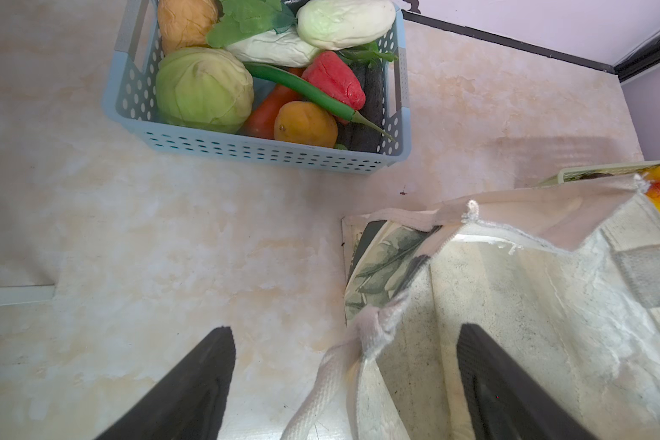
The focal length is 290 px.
Input: After a left-right flip of the image, is the red pepper seen at (333,79) to the left or right of the green cabbage seen at (204,90)?
Output: left
Input: Name the side of the green cabbage seen at (204,90) where the red pepper seen at (333,79) isn't, right or left.
Output: left
